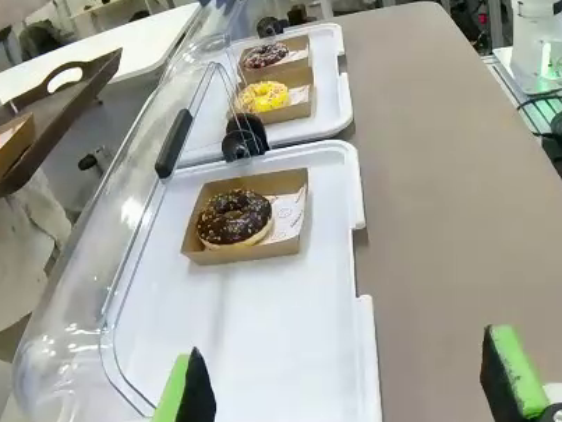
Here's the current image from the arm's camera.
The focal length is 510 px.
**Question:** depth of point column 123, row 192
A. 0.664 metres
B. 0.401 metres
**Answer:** B

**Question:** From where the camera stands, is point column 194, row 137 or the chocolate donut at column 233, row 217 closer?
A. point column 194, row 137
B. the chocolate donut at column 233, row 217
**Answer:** B

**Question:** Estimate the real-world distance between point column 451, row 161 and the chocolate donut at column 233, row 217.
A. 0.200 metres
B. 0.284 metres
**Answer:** B

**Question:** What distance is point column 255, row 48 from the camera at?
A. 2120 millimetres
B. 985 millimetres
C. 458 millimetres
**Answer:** B

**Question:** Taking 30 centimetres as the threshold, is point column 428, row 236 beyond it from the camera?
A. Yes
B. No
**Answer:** A

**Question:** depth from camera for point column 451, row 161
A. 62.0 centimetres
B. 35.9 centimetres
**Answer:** A

